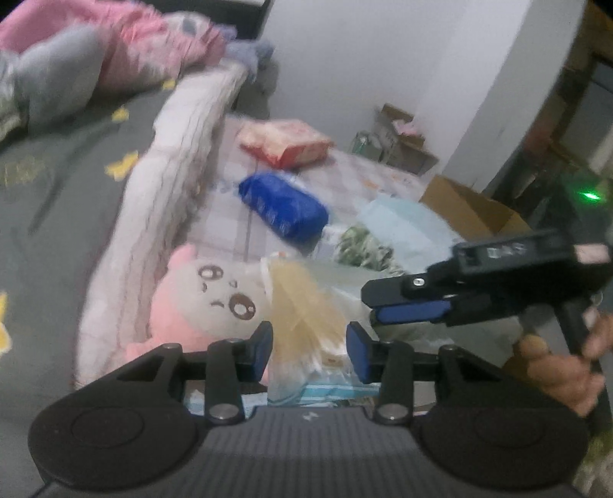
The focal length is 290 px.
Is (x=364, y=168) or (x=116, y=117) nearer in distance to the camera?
(x=116, y=117)

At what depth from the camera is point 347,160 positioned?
639 mm

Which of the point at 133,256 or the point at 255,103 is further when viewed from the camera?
the point at 255,103

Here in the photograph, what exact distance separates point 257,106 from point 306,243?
1780 millimetres

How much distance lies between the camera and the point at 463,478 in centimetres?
3.4

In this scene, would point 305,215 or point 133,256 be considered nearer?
point 133,256

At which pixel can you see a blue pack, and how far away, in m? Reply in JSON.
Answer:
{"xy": [283, 207], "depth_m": 0.333}

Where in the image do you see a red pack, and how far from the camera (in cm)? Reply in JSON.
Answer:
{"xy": [283, 143], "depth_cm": 45.4}

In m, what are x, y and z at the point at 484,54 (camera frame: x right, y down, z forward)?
(1.101, -1.310, 1.174)

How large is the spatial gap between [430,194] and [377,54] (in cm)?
172.2

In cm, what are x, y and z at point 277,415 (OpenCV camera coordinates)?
(-0.7, 3.5, 5.9)

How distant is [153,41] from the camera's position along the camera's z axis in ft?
1.950

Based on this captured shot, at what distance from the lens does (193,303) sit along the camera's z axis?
16.1cm

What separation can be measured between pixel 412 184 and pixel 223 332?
2.176ft

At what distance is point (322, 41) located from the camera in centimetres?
145.3

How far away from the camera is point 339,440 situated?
0.050 m

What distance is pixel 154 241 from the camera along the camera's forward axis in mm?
215

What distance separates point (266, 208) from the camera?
345 mm

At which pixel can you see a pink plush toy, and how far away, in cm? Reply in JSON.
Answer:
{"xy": [207, 295], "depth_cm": 16.7}

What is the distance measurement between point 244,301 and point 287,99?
6.341 feet
